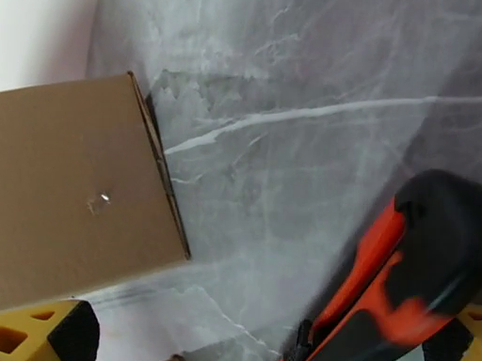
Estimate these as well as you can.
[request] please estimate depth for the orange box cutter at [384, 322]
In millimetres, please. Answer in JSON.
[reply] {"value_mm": 69}
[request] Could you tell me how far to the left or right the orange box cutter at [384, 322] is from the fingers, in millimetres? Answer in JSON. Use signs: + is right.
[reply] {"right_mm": 23}
